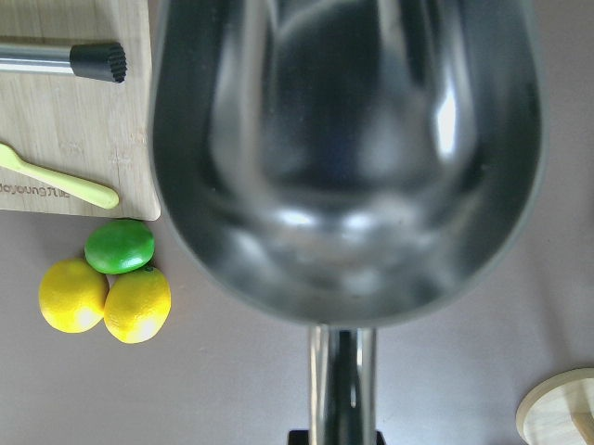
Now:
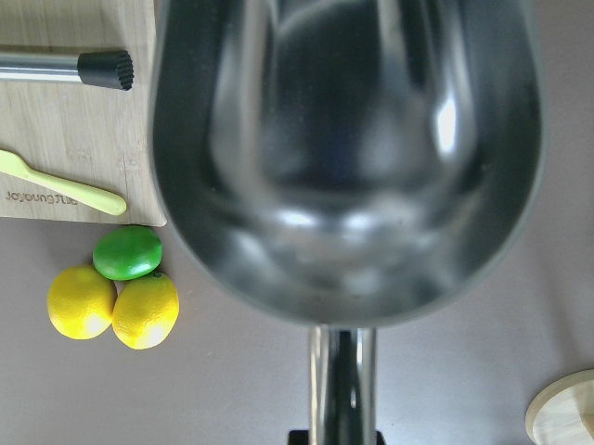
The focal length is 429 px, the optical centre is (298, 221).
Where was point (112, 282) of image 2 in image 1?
[104, 275]
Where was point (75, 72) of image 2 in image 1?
[68, 64]
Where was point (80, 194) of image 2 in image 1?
[72, 187]
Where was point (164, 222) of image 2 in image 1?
[157, 216]
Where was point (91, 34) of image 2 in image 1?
[84, 26]
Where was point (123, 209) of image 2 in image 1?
[116, 202]
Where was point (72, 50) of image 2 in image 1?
[65, 42]
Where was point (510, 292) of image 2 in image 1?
[503, 291]
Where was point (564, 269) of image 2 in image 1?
[557, 268]
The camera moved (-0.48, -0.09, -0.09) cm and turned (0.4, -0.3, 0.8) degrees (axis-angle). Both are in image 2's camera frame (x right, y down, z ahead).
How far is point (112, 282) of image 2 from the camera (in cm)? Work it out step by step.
In image 1: (104, 275)
Lens distortion: small
Corrected for the turn = (104, 275) rotated by (-0.4, 0.3, -0.8) degrees = (107, 281)
Disparity in x = 107 - 112 = -5 px, too small to triangulate
Depth by eye ≈ 44.8 cm
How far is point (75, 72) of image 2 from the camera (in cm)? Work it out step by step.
In image 1: (68, 64)
Lens distortion: small
Corrected for the turn = (68, 64) rotated by (-0.4, 0.3, -0.8) degrees = (69, 71)
Disparity in x = 69 - 75 = -6 px, too small to triangulate
Depth by eye ≈ 34.5 cm
